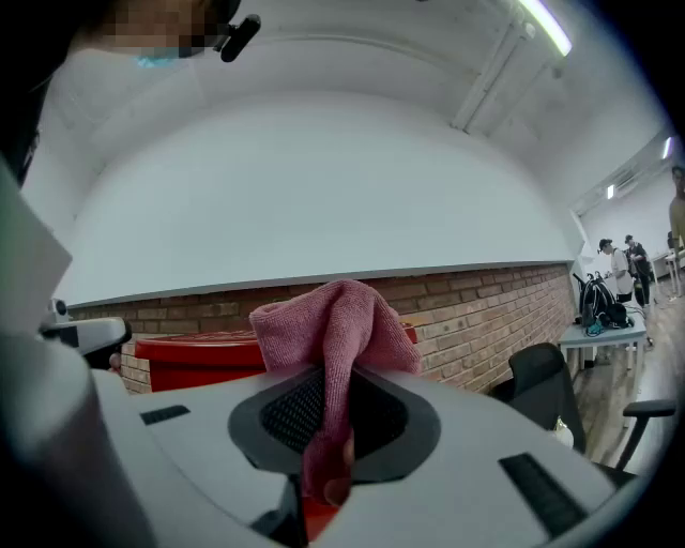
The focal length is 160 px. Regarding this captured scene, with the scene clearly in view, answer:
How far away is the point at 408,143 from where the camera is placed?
700mm

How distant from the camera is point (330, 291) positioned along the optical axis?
0.10m

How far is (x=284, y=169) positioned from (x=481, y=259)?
2.840 ft

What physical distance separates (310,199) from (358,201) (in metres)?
0.16

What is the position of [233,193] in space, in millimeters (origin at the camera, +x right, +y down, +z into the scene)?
(-382, -304, 478)

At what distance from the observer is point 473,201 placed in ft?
2.10

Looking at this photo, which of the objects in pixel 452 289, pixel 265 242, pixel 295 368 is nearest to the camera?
pixel 295 368

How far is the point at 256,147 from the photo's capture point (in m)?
0.56

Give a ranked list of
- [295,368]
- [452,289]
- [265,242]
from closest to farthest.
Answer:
[295,368] < [265,242] < [452,289]

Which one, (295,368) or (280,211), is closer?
(295,368)

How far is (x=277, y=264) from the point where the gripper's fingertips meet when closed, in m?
0.38

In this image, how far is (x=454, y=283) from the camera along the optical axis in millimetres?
624

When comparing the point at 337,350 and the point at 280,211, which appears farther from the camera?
the point at 280,211

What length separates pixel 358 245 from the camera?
483 millimetres

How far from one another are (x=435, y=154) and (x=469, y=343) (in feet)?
3.25

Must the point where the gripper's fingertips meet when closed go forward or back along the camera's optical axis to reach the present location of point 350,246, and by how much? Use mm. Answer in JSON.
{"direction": "forward", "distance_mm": 372}

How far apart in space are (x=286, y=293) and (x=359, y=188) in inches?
18.12

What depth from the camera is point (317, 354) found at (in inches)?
3.79

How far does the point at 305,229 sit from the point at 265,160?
39.4 centimetres

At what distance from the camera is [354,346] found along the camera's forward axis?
0.307 ft

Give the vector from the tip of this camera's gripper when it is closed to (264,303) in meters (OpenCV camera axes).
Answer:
(-0.255, 0.035, 0.419)

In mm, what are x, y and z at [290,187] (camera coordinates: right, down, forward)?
(-176, -317, 512)

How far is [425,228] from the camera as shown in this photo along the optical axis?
54.0cm

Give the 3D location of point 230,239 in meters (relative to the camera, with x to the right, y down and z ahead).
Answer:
(-0.338, -0.119, 0.434)

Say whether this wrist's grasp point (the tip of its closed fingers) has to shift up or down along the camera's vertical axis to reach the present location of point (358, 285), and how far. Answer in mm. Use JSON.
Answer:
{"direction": "up", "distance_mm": 48}

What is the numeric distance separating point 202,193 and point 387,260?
2.368 feet

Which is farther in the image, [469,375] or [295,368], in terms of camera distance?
[469,375]
